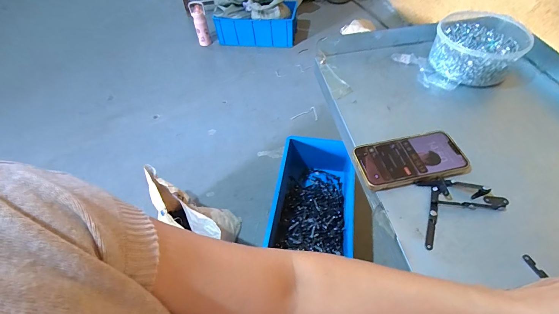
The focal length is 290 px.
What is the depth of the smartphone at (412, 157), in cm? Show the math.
Edges: (356, 169), (460, 149)
Physical span parallel to the image plane ~ 15.1 cm
Span in the image = sqrt((460 - 356)**2 + (169 - 149)**2) = 106 px
Distance from the camera = focal length * physical span / span in the image = 290 * 15.1 / 106 = 41.3 cm
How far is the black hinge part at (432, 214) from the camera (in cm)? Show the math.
Edges: (436, 187), (428, 250)
Physical span parallel to the image plane ~ 8.0 cm
Span in the image = sqrt((436 - 428)**2 + (250 - 187)**2) = 64 px
Distance from the camera = focal length * physical span / span in the image = 290 * 8.0 / 64 = 36.2 cm
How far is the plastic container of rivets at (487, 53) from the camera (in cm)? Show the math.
Edges: (431, 46), (533, 46)
Physical span parallel to the image plane ~ 19.6 cm
Span in the image = 533 - 431 = 102 px
Distance from the camera = focal length * physical span / span in the image = 290 * 19.6 / 102 = 55.7 cm
